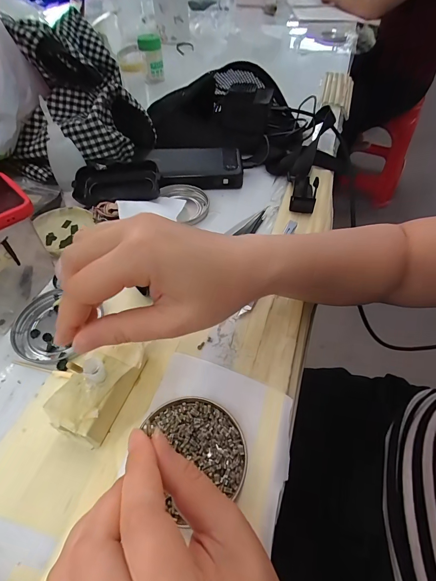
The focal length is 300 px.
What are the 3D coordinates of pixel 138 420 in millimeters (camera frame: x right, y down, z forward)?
(-61, 100, 233)

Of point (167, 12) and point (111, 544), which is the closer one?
point (111, 544)

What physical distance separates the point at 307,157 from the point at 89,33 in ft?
1.239

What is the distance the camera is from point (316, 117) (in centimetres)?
50.2

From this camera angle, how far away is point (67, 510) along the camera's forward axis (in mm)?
201

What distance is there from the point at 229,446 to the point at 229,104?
1.589 ft

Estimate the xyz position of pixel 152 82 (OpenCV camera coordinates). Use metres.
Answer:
(-0.153, -0.485, 0.708)

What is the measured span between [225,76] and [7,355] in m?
0.534

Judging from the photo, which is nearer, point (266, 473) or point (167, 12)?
point (266, 473)

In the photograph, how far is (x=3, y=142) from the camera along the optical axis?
0.376m

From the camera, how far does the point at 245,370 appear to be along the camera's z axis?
26.1cm

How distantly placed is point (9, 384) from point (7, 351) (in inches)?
1.26

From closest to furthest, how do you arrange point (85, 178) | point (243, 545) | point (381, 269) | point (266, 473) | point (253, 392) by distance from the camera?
point (243, 545) < point (266, 473) < point (253, 392) < point (381, 269) < point (85, 178)

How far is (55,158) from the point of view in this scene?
395 mm

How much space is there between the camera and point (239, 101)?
0.476 m

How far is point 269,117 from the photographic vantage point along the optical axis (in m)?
0.488

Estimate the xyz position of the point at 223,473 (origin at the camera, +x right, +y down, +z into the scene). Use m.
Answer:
(0.004, 0.126, 0.208)

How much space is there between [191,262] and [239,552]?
0.454 feet

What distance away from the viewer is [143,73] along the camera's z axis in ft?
2.294

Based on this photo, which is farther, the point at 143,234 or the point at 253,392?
the point at 253,392

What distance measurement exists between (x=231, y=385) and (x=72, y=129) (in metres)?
0.379

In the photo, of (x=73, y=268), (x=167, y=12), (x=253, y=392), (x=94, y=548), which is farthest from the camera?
(x=167, y=12)

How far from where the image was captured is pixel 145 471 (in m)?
0.134
